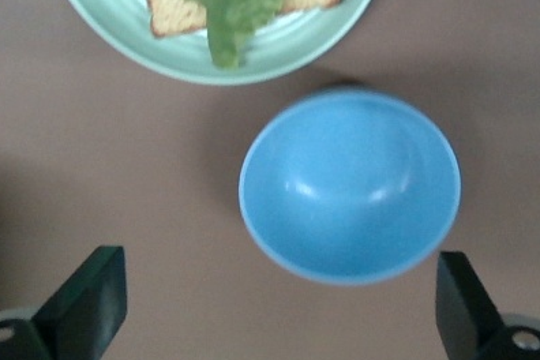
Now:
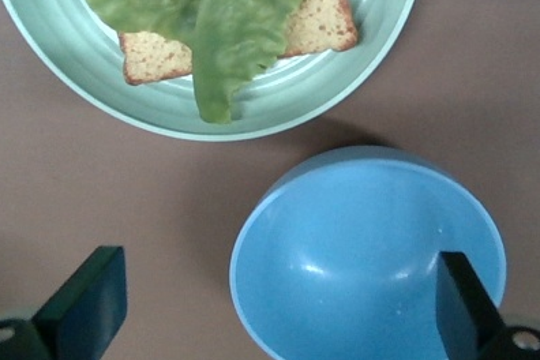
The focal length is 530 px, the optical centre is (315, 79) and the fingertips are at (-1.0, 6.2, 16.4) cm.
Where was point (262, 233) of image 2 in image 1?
[264, 161]
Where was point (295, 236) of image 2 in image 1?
[291, 163]
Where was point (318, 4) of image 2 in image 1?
out of view
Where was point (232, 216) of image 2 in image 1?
[240, 146]
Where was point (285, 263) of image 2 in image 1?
[283, 186]
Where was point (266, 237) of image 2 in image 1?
[267, 164]
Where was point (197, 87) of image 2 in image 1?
[210, 40]
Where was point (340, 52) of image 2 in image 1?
[326, 10]
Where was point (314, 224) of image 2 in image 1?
[306, 152]
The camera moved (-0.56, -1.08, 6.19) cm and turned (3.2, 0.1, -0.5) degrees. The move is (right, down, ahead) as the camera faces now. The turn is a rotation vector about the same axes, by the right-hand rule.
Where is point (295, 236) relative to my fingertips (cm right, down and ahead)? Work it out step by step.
In image 1: (291, 163)
Lens distortion: small
Without the rotation = (291, 163) rotated by (-3.2, -0.1, 0.5) degrees = (289, 193)
Parallax in y = 193 - 236 = -43 px
Pixels from centre = 193 - 79 = 114 px
Depth = (focal length * move down - pixels from centre * move ahead) / parallax = (530 * (-1.08) - 114 * 6.19) / (-43) = (-572.4 - 705.66) / (-43) = -1278.06 / (-43) = 29.7 cm
Right of the camera = (x - centre x) * depth / focal length = (295 - 315) * 29.7 / 530 = -1.1 cm
Down from the camera = (y - centre y) * depth / focal length = (236 - 79) * 29.7 / 530 = 8.8 cm
From the fingertips = (right, down, depth) - fingertips = (-1.1, 8.8, 29.7) - (-1.0, 6.2, 16.4) = (-0.1, 2.6, 13.3) cm
Between the fingers? no
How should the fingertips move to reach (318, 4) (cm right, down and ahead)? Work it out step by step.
In image 1: out of view, so can't triangulate
Estimated depth: about 24.6 cm
Right of the camera = (x - centre x) * depth / focal length = (318 - 315) * 24.6 / 530 = 0.1 cm
Down from the camera = (y - centre y) * depth / focal length = (4 - 79) * 24.6 / 530 = -3.5 cm
From the fingertips = (right, down, depth) - fingertips = (0.1, -3.5, 24.6) - (-1.0, 6.2, 16.4) = (1.1, -9.7, 8.2) cm
Between the fingers? no
